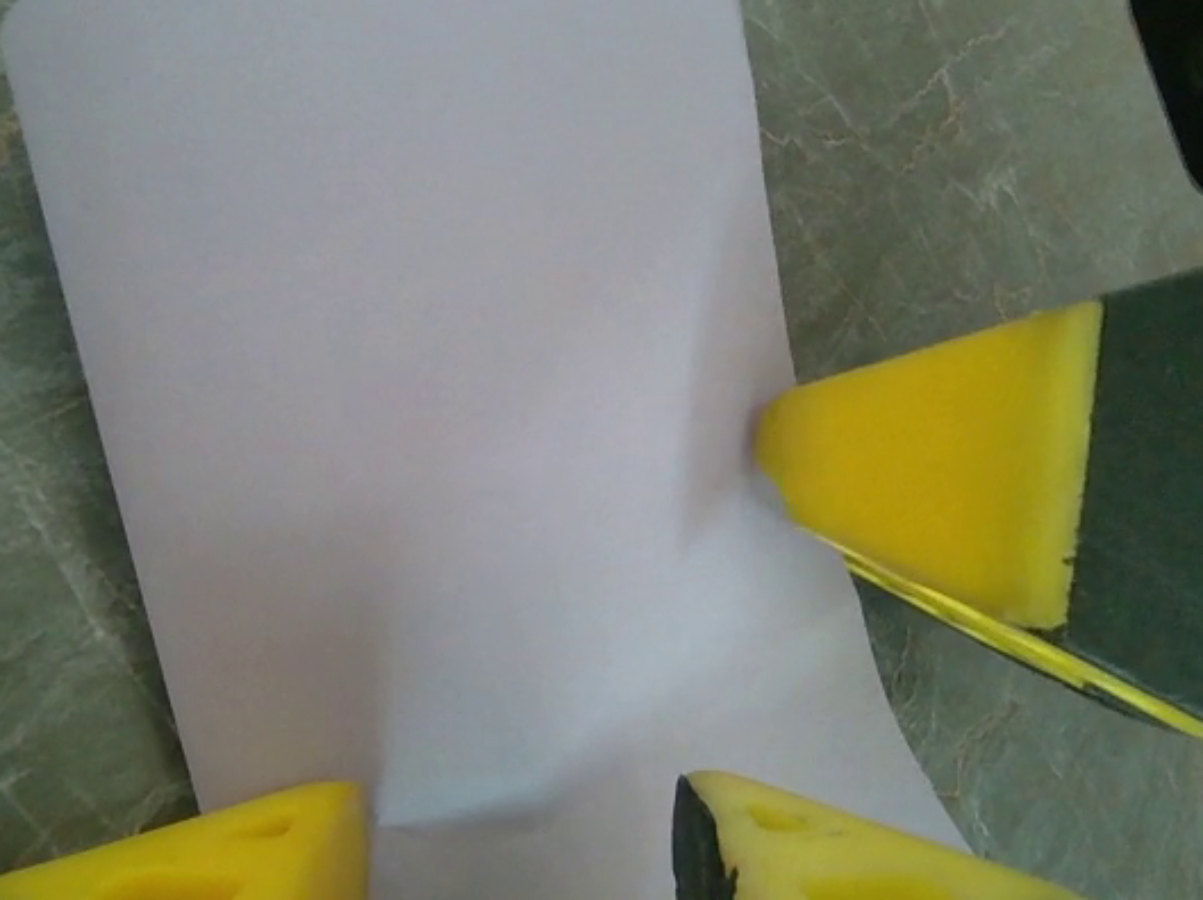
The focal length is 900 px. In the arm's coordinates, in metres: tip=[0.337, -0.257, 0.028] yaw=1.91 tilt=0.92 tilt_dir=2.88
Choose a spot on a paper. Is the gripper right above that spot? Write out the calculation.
Paper: pixel (408, 219)
Going straight down, the gripper lands at: (456, 817)
Offset right in the picture: about -0.012 m
Offset up in the picture: about 0.069 m
Picture right, in the arm's axes = (cos(yaw), sin(yaw)) = (cos(1.91), sin(1.91)) = (-0.333, 0.943)
Picture up, in the arm's axes = (-sin(yaw), cos(yaw)) = (-0.943, -0.333)
Move = offset right * picture right + offset up * picture up = -0.012 * (-0.333, 0.943) + 0.069 * (-0.943, -0.333) = (-0.061, -0.034) m
Target = tip + move = (0.337, -0.257) + (-0.061, -0.034) = (0.276, -0.291) m
Length of the move = sqrt((-0.061)^2 + (-0.034)^2) = 0.070 m
Lined up (within 0.02 m)? 0.070 >= 0.02, so no
